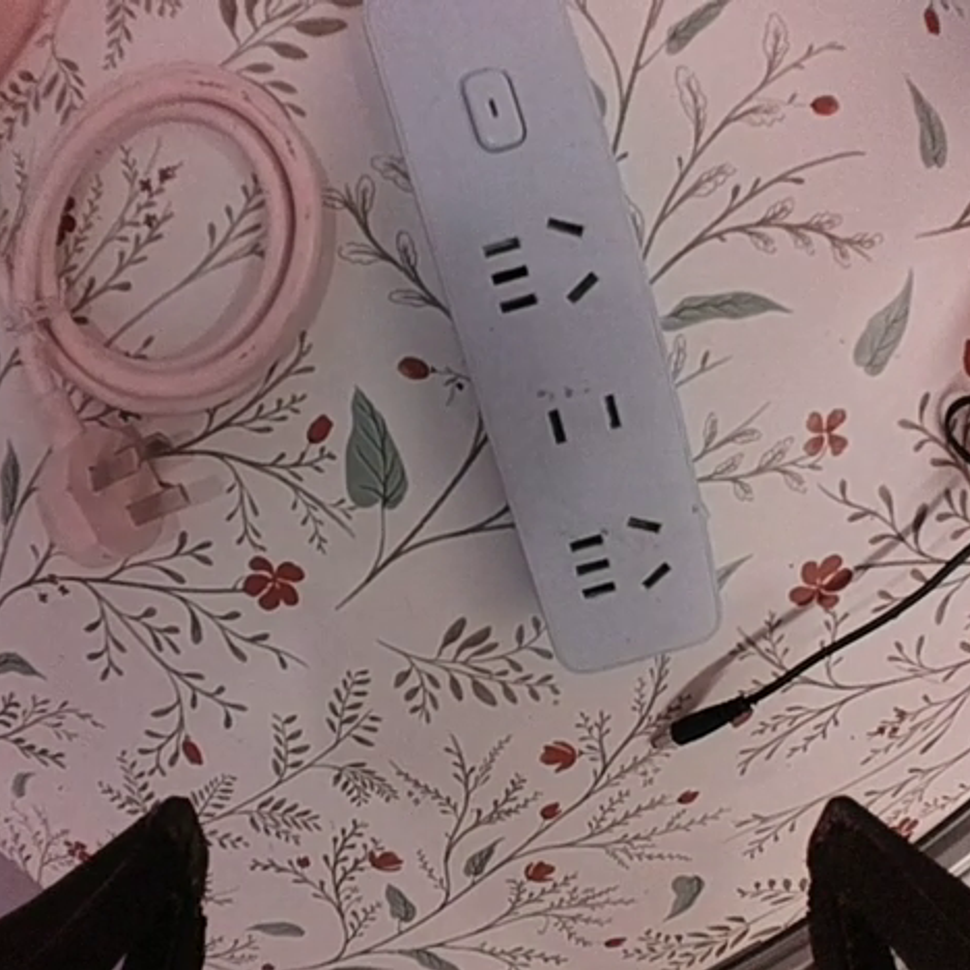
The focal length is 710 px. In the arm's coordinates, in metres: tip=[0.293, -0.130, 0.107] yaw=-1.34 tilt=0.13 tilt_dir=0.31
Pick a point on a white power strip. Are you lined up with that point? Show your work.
White power strip: at (508, 156)
Going straight down, the gripper lands at: (512, 561)
Offset right in the picture ≈ -0.001 m
Offset up in the picture ≈ 0.103 m
Picture right, in the arm's axes = (cos(yaw), sin(yaw)) = (cos(-1.34), sin(-1.34)) = (0.229, -0.973)
Picture up, in the arm's axes = (-sin(yaw), cos(yaw)) = (0.973, 0.229)
Move = offset right × picture right + offset up × picture up = -0.001 × (0.229, -0.973) + 0.103 × (0.973, 0.229) = (0.100, 0.025) m
Goal = tip + move = (0.293, -0.130) + (0.100, 0.025) = (0.393, -0.105) m
Length of the move = √(0.100² + 0.025²) = 0.103 m
Lined up (within 0.02 m)? 0.103 ≥ 0.02, so no
